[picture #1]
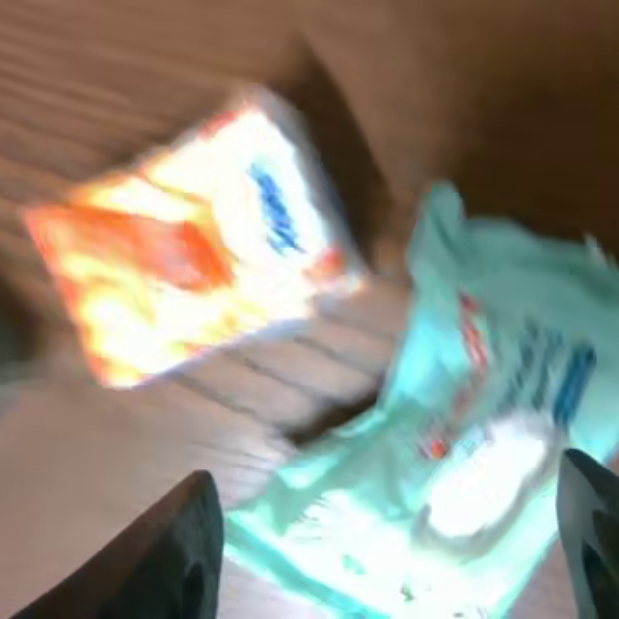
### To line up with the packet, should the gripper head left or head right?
left

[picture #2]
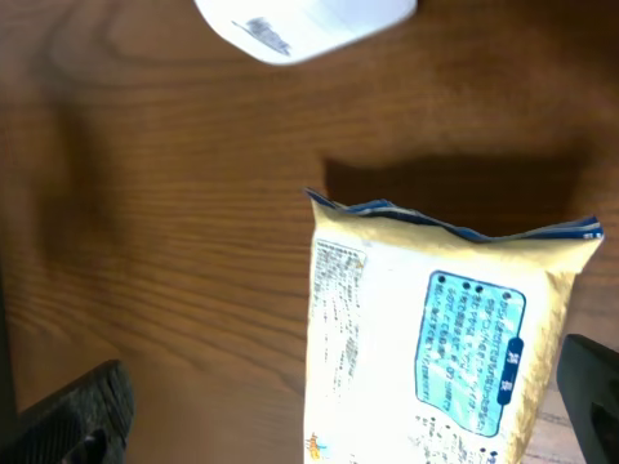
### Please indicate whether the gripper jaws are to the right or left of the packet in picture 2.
left

